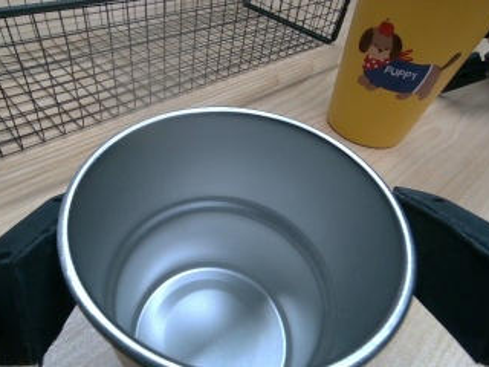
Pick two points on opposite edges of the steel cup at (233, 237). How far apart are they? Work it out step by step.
Actual span ≈ 7.0 cm
Endpoints: (58, 237), (411, 237)
Apparent span = 411 − 58 = 353 px
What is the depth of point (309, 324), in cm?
9.7
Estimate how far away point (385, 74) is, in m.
0.199
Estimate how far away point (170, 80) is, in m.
0.281
